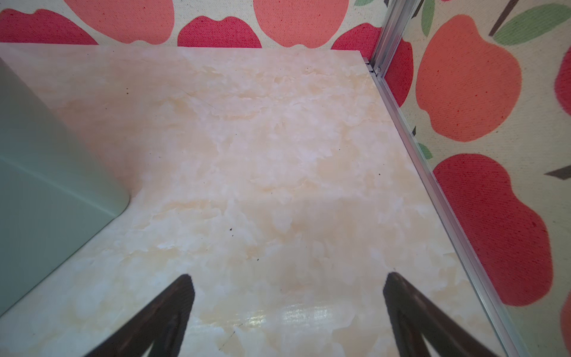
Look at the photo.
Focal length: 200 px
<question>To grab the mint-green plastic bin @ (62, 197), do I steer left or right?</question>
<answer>left</answer>
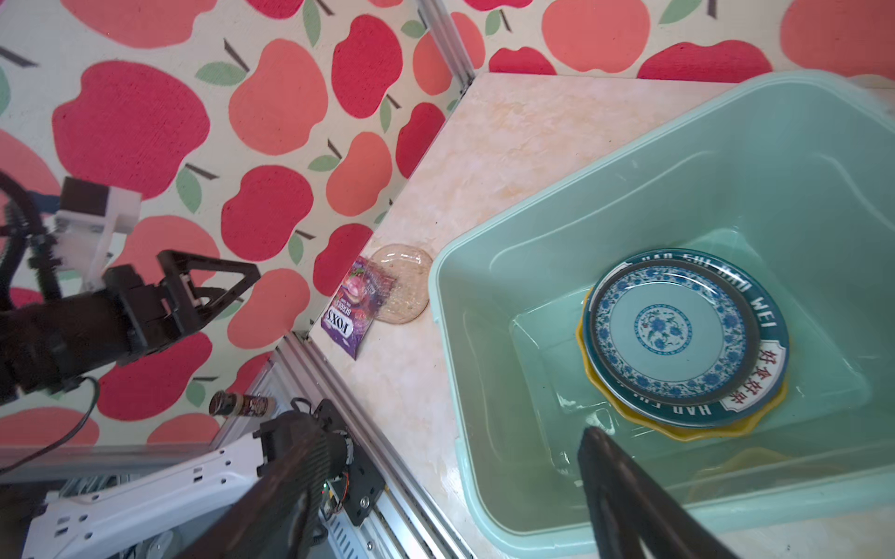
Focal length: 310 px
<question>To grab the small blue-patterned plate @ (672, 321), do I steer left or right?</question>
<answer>right</answer>
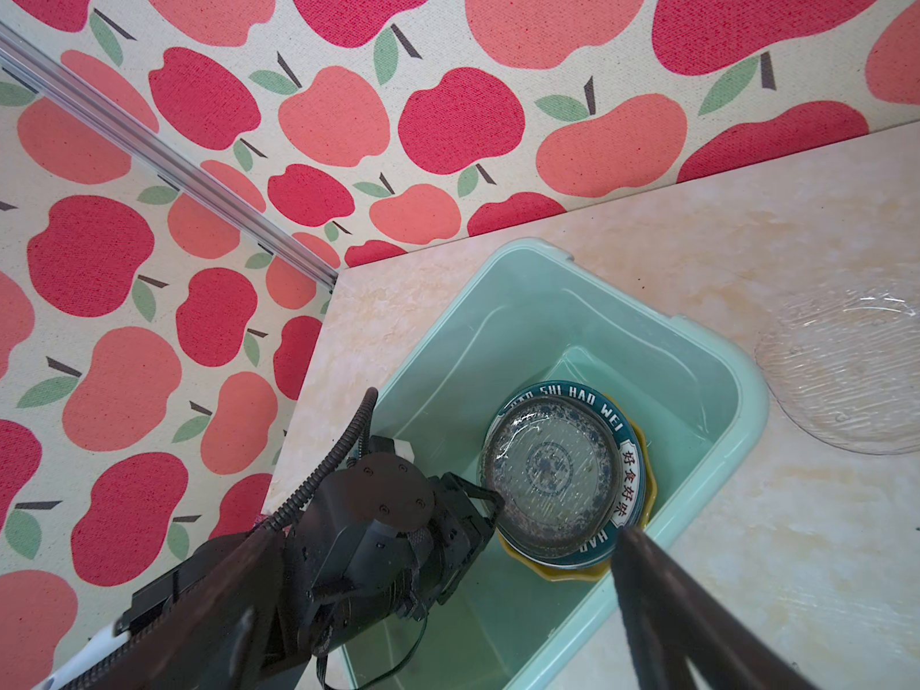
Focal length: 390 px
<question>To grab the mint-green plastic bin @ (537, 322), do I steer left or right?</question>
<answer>right</answer>
